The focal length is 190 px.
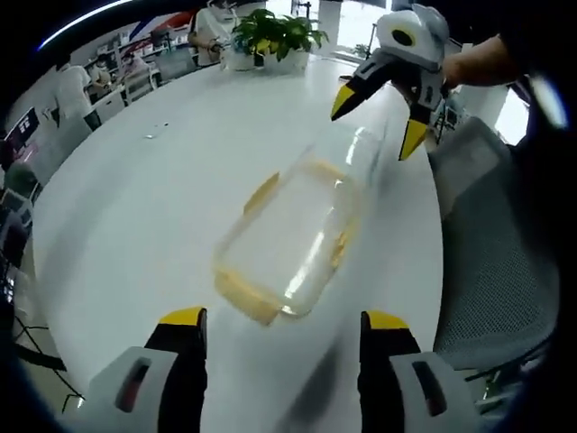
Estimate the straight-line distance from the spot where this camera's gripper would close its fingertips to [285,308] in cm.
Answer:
4.5

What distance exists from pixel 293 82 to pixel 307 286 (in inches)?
25.98

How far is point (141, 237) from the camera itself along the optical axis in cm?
19.4

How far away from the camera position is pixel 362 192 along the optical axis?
0.795 feet

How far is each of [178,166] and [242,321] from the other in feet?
0.838

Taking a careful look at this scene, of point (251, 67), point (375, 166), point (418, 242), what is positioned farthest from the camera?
point (251, 67)

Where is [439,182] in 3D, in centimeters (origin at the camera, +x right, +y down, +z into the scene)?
(31.6, -8.3, 29.7)

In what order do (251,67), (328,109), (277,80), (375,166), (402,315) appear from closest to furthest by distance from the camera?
(402,315), (375,166), (328,109), (277,80), (251,67)

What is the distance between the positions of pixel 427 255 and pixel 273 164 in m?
0.245

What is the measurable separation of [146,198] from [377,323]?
1.020 ft

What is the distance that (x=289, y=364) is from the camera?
0.430 feet

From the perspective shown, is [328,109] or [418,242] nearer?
[418,242]

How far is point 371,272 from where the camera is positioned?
180 mm

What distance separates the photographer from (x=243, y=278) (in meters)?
0.175

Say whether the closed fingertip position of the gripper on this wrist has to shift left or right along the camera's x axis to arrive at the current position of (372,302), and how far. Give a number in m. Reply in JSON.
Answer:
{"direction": "right", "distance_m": 0.087}

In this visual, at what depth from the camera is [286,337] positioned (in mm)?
145

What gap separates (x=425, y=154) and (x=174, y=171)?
49.6 centimetres

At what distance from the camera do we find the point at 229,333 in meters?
0.145

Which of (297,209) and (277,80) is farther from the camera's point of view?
(277,80)

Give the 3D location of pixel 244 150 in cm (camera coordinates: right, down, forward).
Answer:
(-6.8, -11.6, 28.8)

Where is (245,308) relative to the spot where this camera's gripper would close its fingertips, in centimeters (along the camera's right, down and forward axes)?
(-3.5, 2.7, 3.4)

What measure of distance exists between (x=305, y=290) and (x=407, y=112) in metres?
0.672

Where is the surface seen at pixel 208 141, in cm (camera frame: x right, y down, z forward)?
(-14.3, -14.8, 30.6)

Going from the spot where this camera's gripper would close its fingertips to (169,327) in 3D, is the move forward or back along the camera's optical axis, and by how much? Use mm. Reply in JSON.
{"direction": "back", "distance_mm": 58}

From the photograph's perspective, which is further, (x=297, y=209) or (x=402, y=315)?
(x=297, y=209)

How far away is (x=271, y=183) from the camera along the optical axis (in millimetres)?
211

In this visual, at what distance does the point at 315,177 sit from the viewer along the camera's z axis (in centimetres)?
25.4
